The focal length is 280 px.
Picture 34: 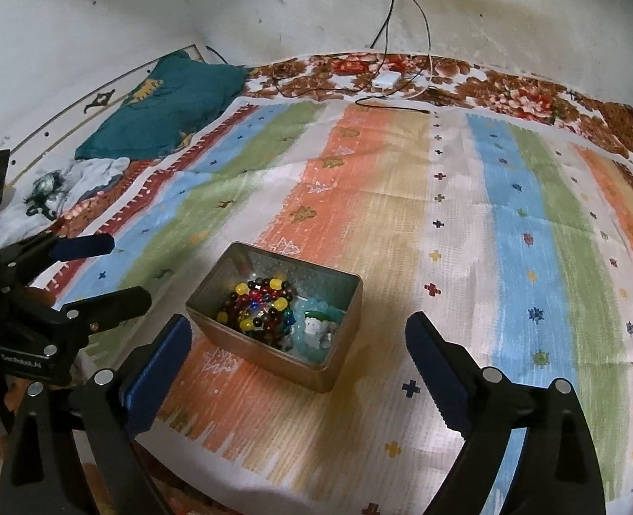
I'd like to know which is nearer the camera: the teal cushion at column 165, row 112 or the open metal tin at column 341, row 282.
the open metal tin
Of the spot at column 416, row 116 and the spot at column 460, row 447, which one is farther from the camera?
the spot at column 416, row 116
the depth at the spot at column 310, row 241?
approx. 37.3 centimeters
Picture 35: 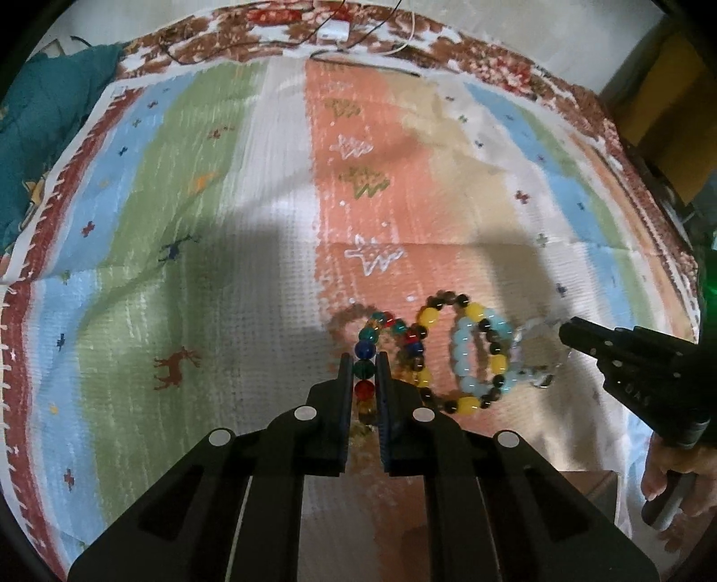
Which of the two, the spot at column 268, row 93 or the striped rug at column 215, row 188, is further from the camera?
the spot at column 268, row 93
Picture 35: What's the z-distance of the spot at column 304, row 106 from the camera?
approx. 26.0 centimeters
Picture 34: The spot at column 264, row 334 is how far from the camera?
approx. 28.1 centimeters
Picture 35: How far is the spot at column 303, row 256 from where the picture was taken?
approx. 18.7 centimeters
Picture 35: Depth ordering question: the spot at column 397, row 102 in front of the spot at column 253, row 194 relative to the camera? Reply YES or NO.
NO
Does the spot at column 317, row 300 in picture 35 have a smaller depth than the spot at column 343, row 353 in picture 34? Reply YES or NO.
YES
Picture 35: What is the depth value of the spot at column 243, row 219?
approx. 17.6 centimeters
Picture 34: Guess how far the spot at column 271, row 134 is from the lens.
approx. 62.0 centimeters
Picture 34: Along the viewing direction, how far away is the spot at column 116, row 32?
approx. 61.6 centimeters
